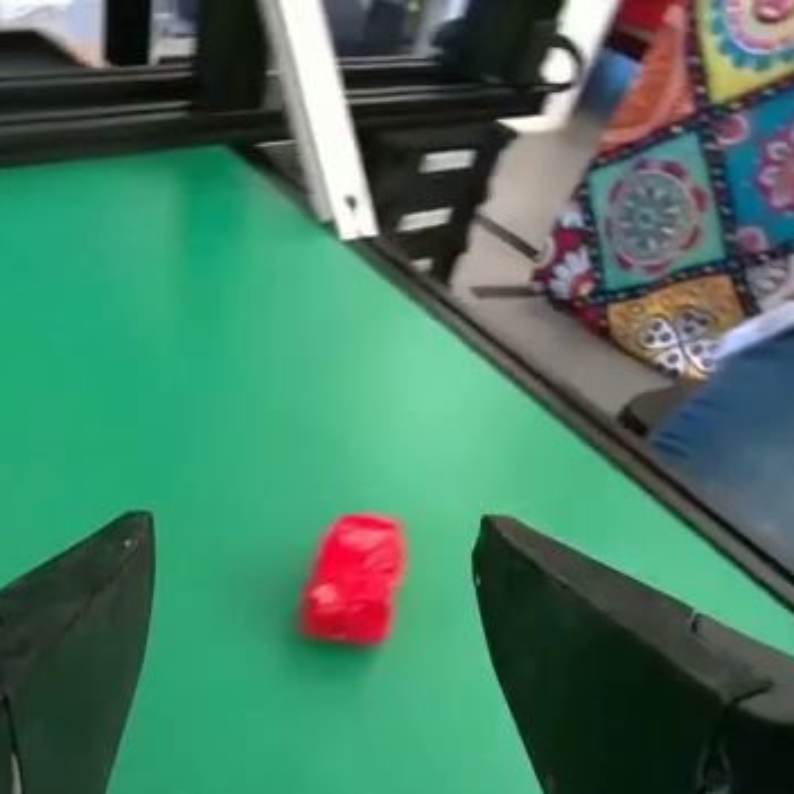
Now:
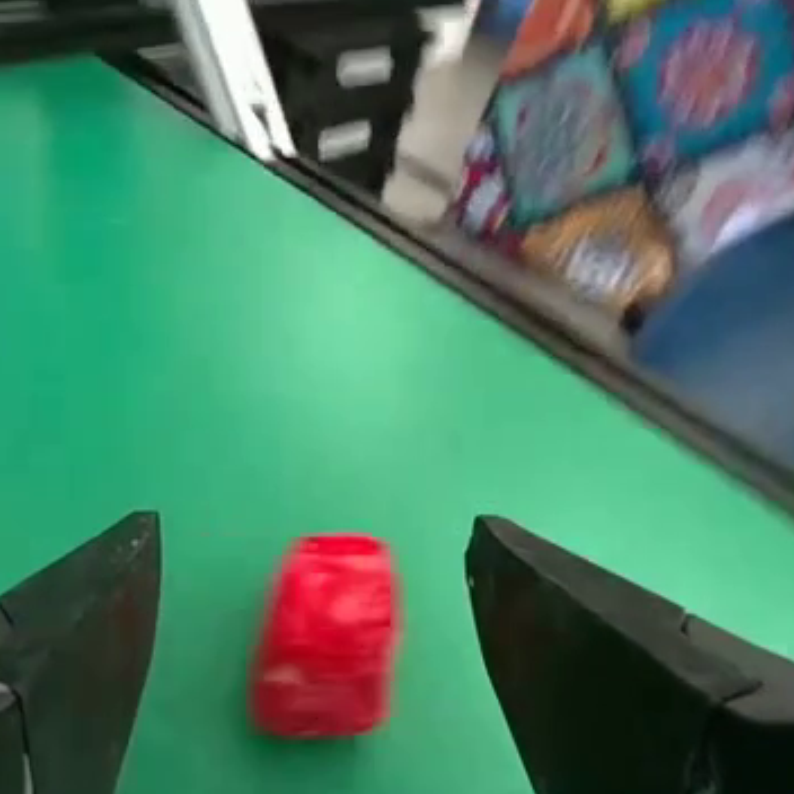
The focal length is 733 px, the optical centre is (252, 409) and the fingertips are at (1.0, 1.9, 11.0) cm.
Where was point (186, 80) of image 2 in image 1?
[294, 170]
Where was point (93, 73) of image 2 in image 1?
[220, 161]
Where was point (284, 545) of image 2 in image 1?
[326, 518]
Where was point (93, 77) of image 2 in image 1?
[219, 165]
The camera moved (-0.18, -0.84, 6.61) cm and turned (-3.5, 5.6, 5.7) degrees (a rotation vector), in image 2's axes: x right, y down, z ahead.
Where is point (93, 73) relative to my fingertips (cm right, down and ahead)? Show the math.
In image 1: (220, 161)
Lens distortion: small
With the camera's turn undone = (220, 161) rotated by (3.5, -5.6, -5.7) degrees = (118, 115)
Shift in y = 115 - 73 = 42 px
Pixels from centre = 115 - 409 = -294 px
Depth = (focal length * move down - pixels from centre * move ahead) / shift = (733 * (-0.84) - (-294) * 6.61) / 42 = (-615.72 - (-1943.34)) / 42 = 1327.62 / 42 = 31.6 cm
Right of the camera = (x - centre x) * depth / focal length = (93 - 252) * 31.6 / 733 = -6.9 cm
Down from the camera = (y - centre y) * depth / focal length = (73 - 409) * 31.6 / 733 = -14.5 cm
Offset = (right, down, depth) - fingertips = (-6.9, -14.5, 31.6) - (1.0, 1.9, 11.0) = (-7.9, -16.4, 20.6) cm
Between the fingers? no
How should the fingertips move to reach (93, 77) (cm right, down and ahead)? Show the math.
In image 1: (219, 165)
Lens distortion: small
With the camera's turn undone = (219, 165) rotated by (3.5, -5.6, -5.7) degrees = (118, 120)
Shift in y = 120 - 77 = 43 px
Pixels from centre = 120 - 409 = -289 px
Depth = (focal length * move down - pixels from centre * move ahead) / shift = (733 * (-0.84) - (-289) * 6.61) / 43 = (-615.72 - (-1910.29)) / 43 = 1294.57 / 43 = 30.1 cm
Right of the camera = (x - centre x) * depth / focal length = (93 - 252) * 30.1 / 733 = -6.5 cm
Down from the camera = (y - centre y) * depth / focal length = (77 - 409) * 30.1 / 733 = -13.6 cm
Offset = (right, down, depth) - fingertips = (-6.5, -13.6, 30.1) - (1.0, 1.9, 11.0) = (-7.5, -15.5, 19.1) cm
Between the fingers? no
